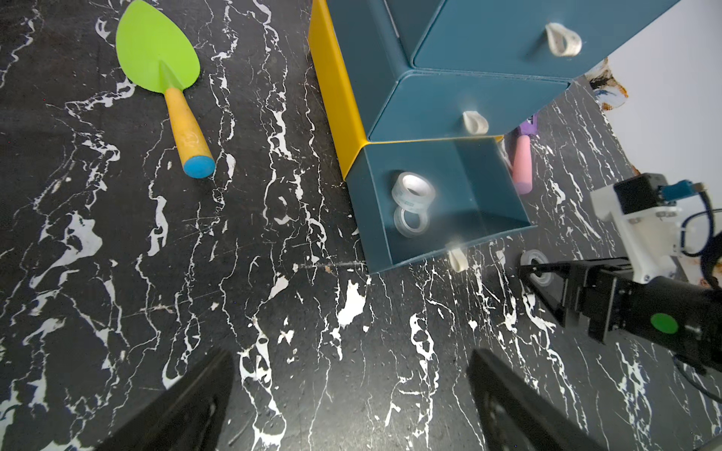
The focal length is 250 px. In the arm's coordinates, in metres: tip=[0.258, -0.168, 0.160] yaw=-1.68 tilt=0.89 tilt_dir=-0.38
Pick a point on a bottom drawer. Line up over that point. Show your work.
Bottom drawer: at (475, 210)
Where the gripper would land: (299, 342)
Offset right in the image: about 0.221 m
Offset up in the image: about 0.148 m
Image right, in the arm's axes = (cos(yaw), sin(yaw)) = (cos(-1.68), sin(-1.68)) = (-0.109, -0.994)
Image up, in the arm's axes = (-sin(yaw), cos(yaw)) = (0.994, -0.109)
Move = offset right * image right + offset up * image up = 0.221 * (-0.109, -0.994) + 0.148 * (0.994, -0.109) = (0.123, -0.236) m
New position = tip + move = (0.258, -0.168) + (0.123, -0.236) = (0.381, -0.404) m
Distance to move = sqrt(0.123^2 + (-0.236)^2) = 0.266 m
Lined up to begin with (within 0.02 m)? 0.266 >= 0.02, so no
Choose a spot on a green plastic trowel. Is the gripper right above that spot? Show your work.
Green plastic trowel: at (156, 53)
Where the gripper would land: (299, 342)
Offset right in the image: about -0.173 m
Offset up in the image: about 0.266 m
Image right, in the arm's axes = (cos(yaw), sin(yaw)) = (cos(-1.68), sin(-1.68)) = (-0.109, -0.994)
Image up, in the arm's axes = (-sin(yaw), cos(yaw)) = (0.994, -0.109)
Move = offset right * image right + offset up * image up = -0.173 * (-0.109, -0.994) + 0.266 * (0.994, -0.109) = (0.283, 0.143) m
New position = tip + move = (0.258, -0.168) + (0.283, 0.143) = (0.541, -0.025) m
Distance to move = sqrt(0.283^2 + 0.143^2) = 0.317 m
Lined up (within 0.02 m)? 0.317 >= 0.02, so no
